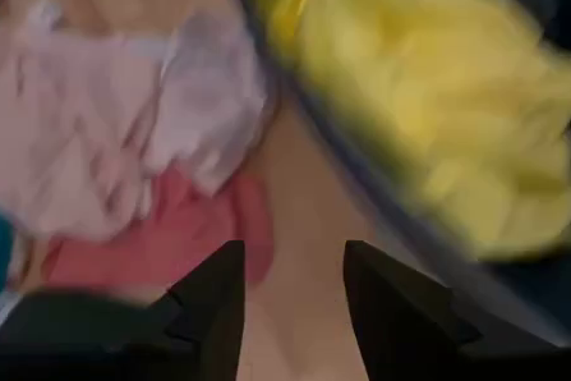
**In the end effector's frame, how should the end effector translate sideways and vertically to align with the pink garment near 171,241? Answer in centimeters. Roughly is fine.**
Move 9 centimeters to the left and 12 centimeters down.

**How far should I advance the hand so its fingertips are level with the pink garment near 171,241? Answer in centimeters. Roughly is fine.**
23 centimeters.

